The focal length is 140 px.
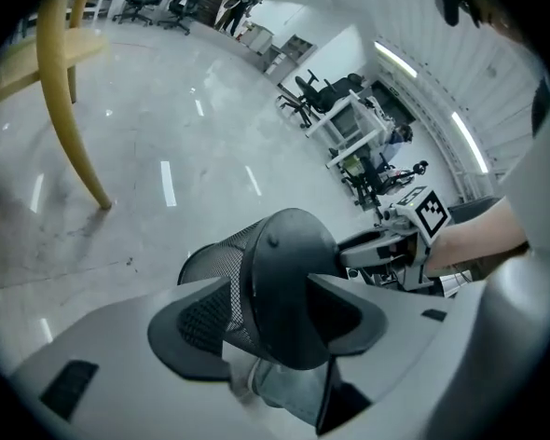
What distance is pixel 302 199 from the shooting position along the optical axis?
764 millimetres

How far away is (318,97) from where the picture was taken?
4.223 ft

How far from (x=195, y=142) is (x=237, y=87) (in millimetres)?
1014

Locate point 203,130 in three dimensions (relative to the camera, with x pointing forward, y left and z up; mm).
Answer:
(475, 292, 368)

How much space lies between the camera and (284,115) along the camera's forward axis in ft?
4.52

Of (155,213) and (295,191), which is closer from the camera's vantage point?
(155,213)

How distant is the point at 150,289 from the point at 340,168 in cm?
242.5

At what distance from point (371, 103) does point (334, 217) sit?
1.16 metres

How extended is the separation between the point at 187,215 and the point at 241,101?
101.1 cm

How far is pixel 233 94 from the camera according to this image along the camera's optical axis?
796mm

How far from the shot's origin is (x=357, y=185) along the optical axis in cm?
179.7

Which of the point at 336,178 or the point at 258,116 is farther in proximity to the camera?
the point at 336,178

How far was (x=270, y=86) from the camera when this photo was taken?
73.83 inches

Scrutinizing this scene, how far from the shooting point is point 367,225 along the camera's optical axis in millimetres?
1830

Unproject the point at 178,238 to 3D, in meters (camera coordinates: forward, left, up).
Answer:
(0.293, 0.227, -0.046)

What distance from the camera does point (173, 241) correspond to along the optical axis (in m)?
0.28

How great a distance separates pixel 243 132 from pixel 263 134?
182 mm

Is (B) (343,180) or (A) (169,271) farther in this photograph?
(B) (343,180)

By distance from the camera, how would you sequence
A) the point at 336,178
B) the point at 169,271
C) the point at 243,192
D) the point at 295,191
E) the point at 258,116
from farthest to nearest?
the point at 336,178 → the point at 258,116 → the point at 295,191 → the point at 243,192 → the point at 169,271

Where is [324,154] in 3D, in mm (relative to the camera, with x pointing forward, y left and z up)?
(1750, -686, 891)

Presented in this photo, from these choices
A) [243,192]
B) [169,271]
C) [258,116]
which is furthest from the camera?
[258,116]

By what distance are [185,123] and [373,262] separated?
704 mm

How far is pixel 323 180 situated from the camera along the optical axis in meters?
1.17
